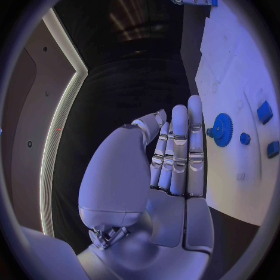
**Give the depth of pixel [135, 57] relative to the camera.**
The range from the camera to pixel [135, 57] is 115.3 cm.

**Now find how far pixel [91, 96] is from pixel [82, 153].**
Pixel [82, 153] and pixel [91, 96] sit about 74.0 cm from each other.

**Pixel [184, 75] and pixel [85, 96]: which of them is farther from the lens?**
Of pixel [184, 75] and pixel [85, 96], the camera is farther from pixel [85, 96].

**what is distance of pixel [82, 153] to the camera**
Pixel [82, 153] sits 86.5 cm from the camera.

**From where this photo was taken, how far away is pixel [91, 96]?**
From the lens, pixel [91, 96] is about 111.0 cm away.

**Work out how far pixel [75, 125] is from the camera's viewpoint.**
The distance between the lens and pixel [75, 125] is 102.9 cm.

